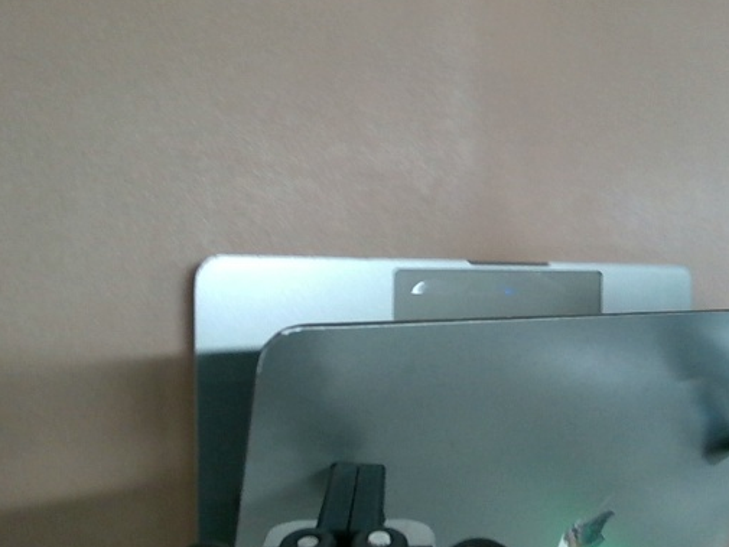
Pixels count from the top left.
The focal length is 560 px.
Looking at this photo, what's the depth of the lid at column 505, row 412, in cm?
Approximately 18.8 centimeters.

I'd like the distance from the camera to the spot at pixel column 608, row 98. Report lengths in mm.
Close to 321 millimeters.

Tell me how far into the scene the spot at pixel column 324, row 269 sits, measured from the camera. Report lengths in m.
Roughly 0.234 meters from the viewpoint.

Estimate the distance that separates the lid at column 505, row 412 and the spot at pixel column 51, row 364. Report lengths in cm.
About 15.5 centimeters.

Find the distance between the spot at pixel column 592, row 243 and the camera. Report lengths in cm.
About 31.3 centimeters.

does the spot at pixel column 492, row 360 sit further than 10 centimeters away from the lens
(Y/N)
Y

